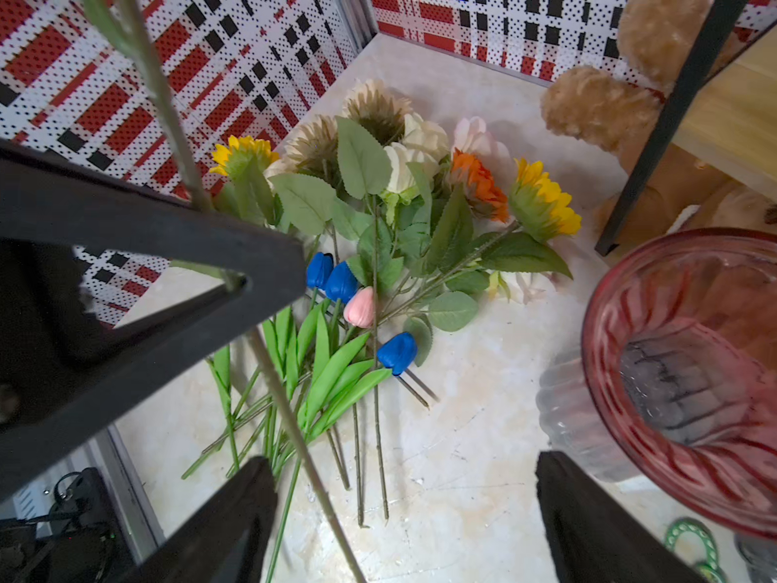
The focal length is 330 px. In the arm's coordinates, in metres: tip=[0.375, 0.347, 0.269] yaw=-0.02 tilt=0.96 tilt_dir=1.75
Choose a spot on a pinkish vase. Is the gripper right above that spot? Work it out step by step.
Pinkish vase: pixel (726, 383)
Going straight down, the gripper lands at: (475, 474)
Offset right in the image ≈ 0.126 m
Offset up in the image ≈ 0.036 m
Image right, in the arm's axes = (cos(yaw), sin(yaw)) = (cos(-0.02), sin(-0.02)) = (1.000, -0.020)
Image up, in the arm's axes = (-sin(yaw), cos(yaw)) = (0.020, 1.000)
Move = offset right × image right + offset up × image up = 0.126 × (1.000, -0.020) + 0.036 × (0.020, 1.000) = (0.127, 0.033) m
Target = tip + move = (0.375, 0.347) + (0.127, 0.033) = (0.502, 0.380) m
Distance to move = √(0.127² + 0.033²) = 0.131 m
Lined up (within 0.02 m)? 0.131 ≥ 0.02, so no
